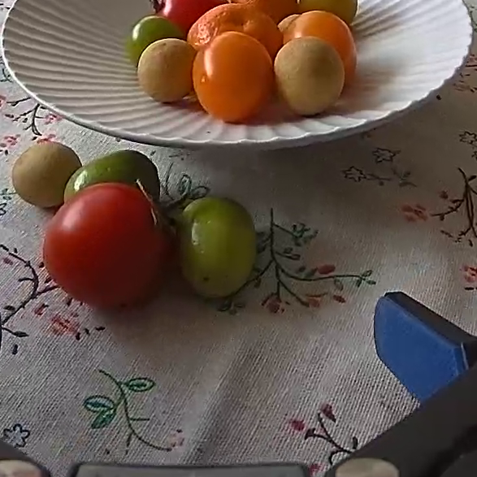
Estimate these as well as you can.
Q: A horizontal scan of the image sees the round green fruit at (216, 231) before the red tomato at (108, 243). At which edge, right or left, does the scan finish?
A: Left.
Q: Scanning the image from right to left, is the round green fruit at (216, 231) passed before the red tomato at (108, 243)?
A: Yes.
